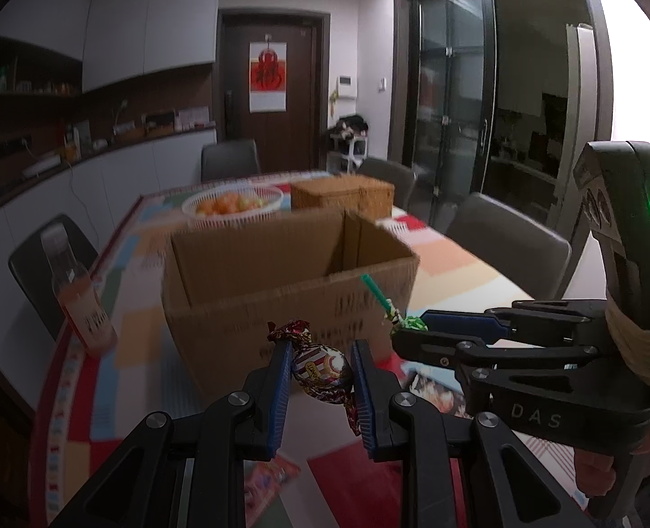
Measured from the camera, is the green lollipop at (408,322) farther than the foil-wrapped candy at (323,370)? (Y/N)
Y.
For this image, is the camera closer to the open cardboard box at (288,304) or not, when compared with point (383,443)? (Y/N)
N.
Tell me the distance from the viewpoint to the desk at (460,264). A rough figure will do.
Roughly 22 inches.
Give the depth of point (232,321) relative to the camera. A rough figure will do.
Roughly 8 inches.
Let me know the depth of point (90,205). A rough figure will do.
Roughly 48 inches.
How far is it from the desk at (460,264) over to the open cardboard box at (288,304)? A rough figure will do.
Roughly 18 inches.
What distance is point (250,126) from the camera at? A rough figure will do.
Roughly 86 inches.
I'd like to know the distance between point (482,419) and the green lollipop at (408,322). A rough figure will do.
Roughly 4 inches.
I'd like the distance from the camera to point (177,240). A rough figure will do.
Roughly 11 inches.
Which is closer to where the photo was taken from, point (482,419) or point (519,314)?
Point (482,419).
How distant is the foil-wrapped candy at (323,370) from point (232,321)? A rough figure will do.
Roughly 4 inches.
